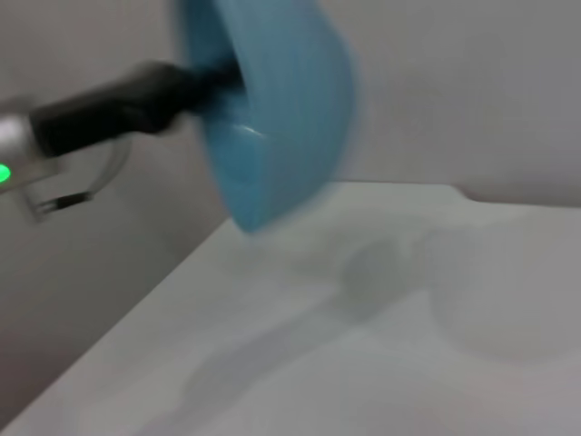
**What's the range from the camera to point (169, 20), in cm? Reply in plain English.**
It's 80.4 cm away.

